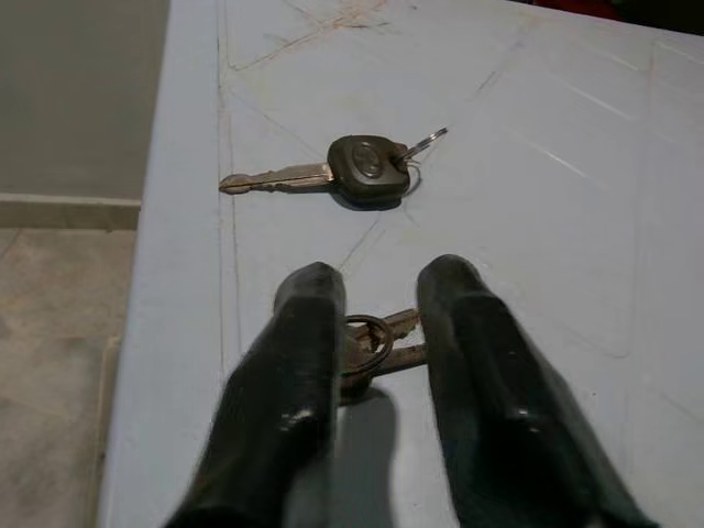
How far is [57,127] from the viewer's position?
2.682 ft

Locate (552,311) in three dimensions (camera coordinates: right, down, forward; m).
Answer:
(0.076, 0.021, 0.168)

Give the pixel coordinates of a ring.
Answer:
(370, 342)

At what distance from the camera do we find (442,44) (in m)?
0.309

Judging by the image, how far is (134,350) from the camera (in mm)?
122

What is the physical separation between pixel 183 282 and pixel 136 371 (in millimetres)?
31

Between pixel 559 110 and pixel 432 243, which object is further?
pixel 559 110

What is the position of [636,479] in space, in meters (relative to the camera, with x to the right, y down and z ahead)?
(0.084, 0.066, 0.130)

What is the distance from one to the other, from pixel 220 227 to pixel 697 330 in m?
0.193

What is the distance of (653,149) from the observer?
281 mm

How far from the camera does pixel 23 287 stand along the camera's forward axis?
87.1 centimetres

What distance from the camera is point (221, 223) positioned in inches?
6.21

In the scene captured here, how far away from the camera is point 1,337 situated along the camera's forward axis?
0.821 m

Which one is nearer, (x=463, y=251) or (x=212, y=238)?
(x=212, y=238)

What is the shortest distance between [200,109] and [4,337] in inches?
34.50

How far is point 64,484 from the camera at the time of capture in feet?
2.369

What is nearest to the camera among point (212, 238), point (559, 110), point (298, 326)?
point (298, 326)

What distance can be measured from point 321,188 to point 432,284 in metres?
0.095
